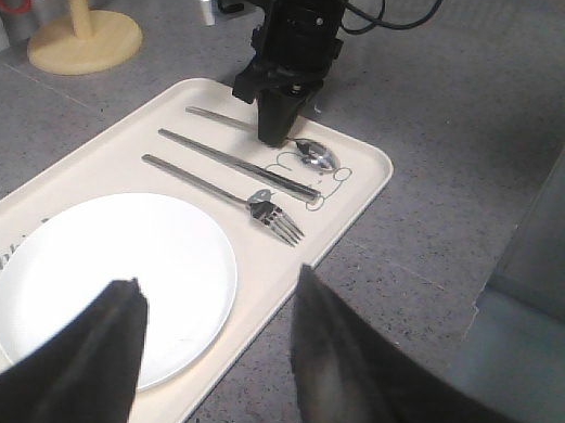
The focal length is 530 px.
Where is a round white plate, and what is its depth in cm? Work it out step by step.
Location: (154, 239)
Edges: (7, 262), (230, 308)
Size in pixels = √((230 - 7)² + (308 - 262)²) = 228 px
Physical size ≈ 18.0 cm
Depth = focal length × physical size / size in pixels = 530 × 18.0 / 228 = 41.8 cm
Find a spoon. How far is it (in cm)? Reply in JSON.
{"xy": [318, 155], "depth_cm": 51.4}
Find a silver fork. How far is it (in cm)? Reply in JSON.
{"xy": [265, 212], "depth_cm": 45.1}
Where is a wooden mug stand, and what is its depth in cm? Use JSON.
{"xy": [84, 41], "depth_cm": 69.1}
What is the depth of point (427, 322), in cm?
38.8
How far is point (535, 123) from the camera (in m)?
0.539
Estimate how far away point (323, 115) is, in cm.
56.9
